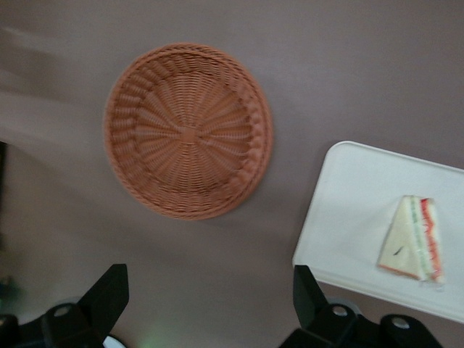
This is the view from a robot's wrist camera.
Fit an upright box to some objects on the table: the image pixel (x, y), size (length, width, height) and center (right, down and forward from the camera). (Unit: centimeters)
- brown wicker basket: [188, 131]; [28.2, 28.0, 6.0]; [-7.6, -6.8, 49.6] cm

